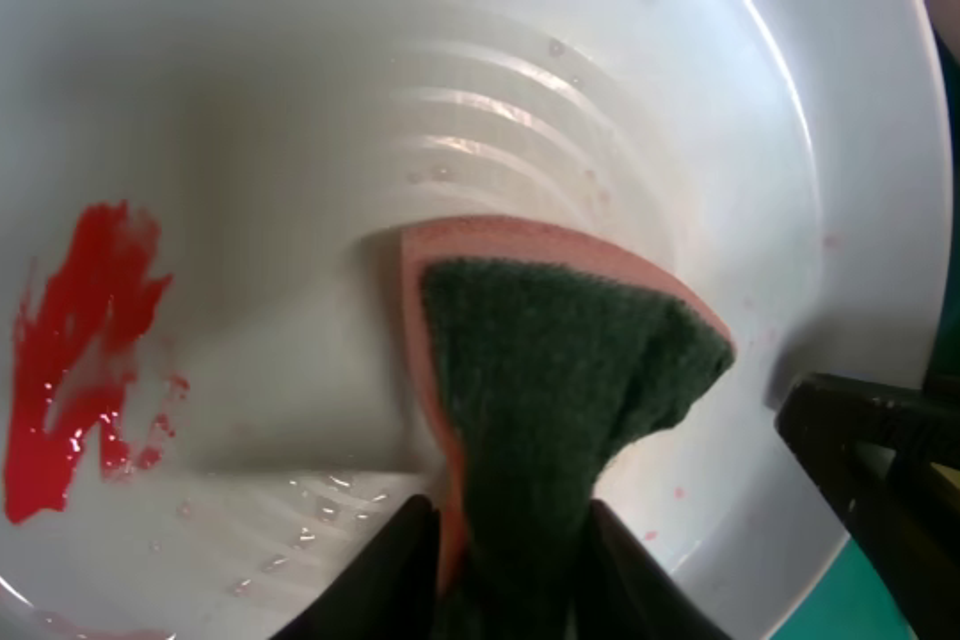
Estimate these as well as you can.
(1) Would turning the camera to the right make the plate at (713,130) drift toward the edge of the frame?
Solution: No.
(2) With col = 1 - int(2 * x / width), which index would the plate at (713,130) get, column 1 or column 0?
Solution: Column 0.
